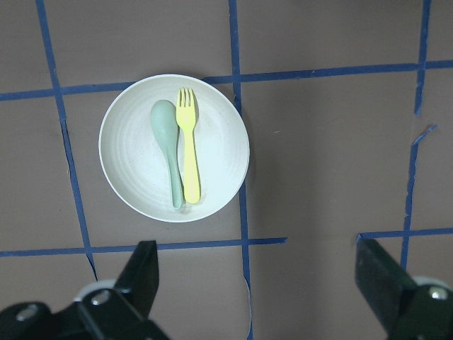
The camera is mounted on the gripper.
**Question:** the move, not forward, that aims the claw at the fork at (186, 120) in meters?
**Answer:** left by 0.078m, up by 0.044m

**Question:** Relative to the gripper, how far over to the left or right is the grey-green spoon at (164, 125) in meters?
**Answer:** left by 0.106m

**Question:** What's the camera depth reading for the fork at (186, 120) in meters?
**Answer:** 0.432m

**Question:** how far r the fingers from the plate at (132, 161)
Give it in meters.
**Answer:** 0.338m

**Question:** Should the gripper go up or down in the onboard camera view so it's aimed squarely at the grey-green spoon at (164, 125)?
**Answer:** up

